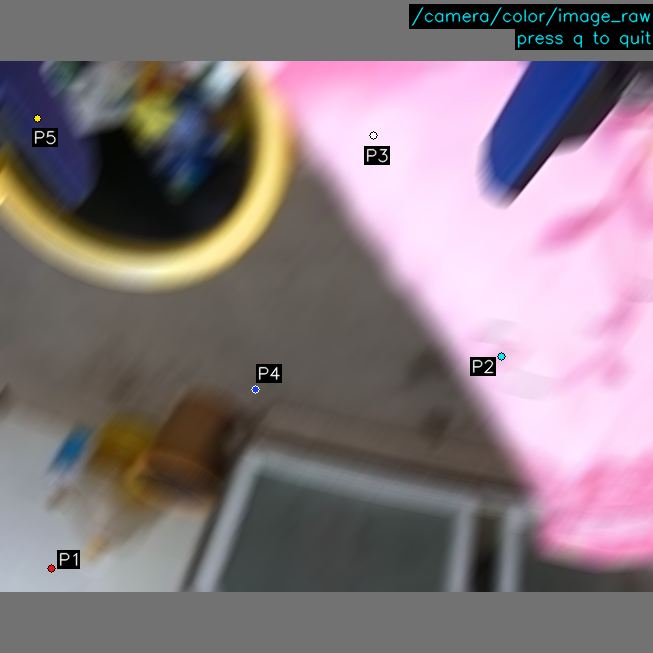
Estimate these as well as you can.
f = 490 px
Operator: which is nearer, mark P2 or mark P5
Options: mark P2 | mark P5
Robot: mark P5
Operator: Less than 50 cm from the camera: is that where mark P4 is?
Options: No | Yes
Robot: No
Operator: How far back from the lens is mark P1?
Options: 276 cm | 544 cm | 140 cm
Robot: 140 cm
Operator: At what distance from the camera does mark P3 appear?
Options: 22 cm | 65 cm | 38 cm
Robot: 22 cm
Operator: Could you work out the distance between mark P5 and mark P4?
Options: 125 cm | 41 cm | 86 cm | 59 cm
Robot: 125 cm
